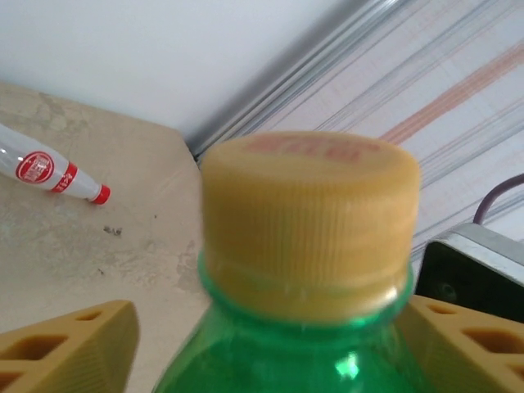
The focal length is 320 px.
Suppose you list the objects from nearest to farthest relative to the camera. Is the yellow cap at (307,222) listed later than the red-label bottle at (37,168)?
no
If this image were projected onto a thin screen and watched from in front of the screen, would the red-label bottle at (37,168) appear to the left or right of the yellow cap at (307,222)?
left
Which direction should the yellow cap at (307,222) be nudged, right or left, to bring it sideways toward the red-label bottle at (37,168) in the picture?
left
